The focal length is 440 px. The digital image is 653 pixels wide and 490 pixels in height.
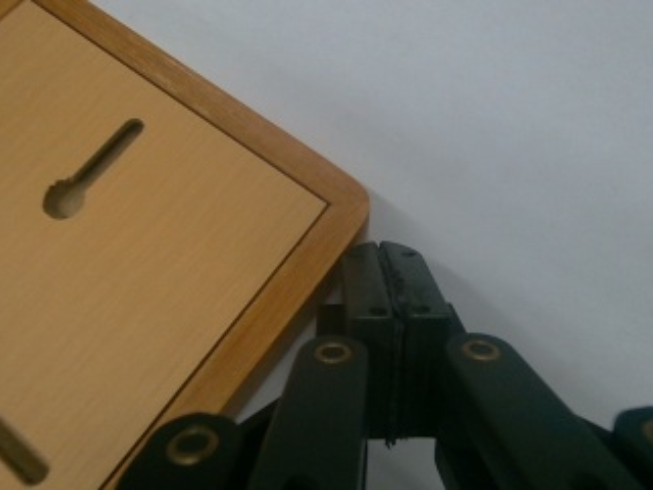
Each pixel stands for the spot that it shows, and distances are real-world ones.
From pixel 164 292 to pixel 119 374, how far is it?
19 mm

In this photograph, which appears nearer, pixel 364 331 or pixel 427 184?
pixel 364 331

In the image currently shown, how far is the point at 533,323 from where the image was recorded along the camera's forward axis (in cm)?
11.1

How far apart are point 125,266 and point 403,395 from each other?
6.6 cm

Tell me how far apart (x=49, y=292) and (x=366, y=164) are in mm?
85

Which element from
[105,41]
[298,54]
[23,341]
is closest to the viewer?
[23,341]

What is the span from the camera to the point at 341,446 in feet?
0.168

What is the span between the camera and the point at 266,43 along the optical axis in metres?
0.142

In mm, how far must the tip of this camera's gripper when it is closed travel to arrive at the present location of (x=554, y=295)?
47

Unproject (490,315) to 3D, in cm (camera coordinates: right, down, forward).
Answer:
(4.2, 1.8, 11.2)

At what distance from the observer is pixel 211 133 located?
108 millimetres

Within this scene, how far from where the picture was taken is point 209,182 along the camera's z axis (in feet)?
0.341

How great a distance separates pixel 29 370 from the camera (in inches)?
3.68

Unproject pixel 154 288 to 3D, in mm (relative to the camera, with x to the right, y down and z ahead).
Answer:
(-37, 10, 97)

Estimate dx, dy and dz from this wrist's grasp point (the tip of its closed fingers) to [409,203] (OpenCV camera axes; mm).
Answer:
(11, -20, 11)

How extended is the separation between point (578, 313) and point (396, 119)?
73mm

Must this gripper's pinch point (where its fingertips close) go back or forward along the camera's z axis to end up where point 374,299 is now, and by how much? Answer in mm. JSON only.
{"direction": "back", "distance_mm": 34}

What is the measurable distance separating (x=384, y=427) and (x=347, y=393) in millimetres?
20

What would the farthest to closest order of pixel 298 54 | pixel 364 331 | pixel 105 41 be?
pixel 298 54 → pixel 105 41 → pixel 364 331

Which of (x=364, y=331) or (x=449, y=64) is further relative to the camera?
(x=449, y=64)

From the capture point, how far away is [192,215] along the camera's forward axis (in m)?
0.102

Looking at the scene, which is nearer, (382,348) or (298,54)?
(382,348)

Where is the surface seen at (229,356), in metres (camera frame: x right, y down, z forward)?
(-0.020, 0.023, 0.092)

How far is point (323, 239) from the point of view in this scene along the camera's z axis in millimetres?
98

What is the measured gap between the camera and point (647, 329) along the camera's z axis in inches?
4.29

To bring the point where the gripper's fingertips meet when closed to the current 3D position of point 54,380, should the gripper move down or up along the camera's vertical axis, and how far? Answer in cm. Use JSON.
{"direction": "down", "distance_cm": 2.0}

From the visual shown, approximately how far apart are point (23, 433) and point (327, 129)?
10.3 centimetres
